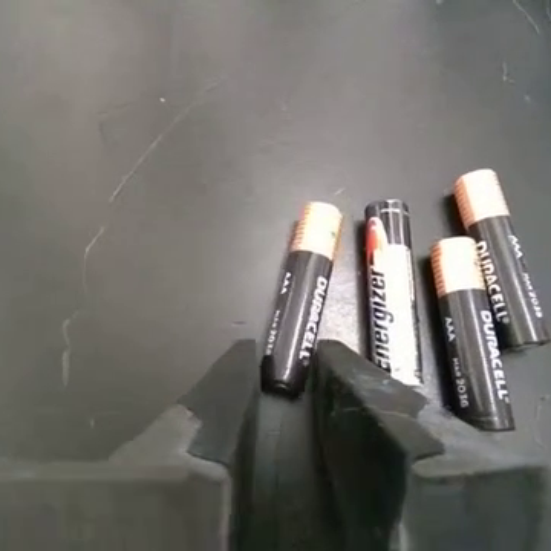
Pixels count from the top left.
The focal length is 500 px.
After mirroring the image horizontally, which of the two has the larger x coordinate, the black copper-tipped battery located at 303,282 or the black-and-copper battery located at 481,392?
the black copper-tipped battery
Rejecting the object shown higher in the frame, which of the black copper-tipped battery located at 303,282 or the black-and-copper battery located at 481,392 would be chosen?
the black-and-copper battery
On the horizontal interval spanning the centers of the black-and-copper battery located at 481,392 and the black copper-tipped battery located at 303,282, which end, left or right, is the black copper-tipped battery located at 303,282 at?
left
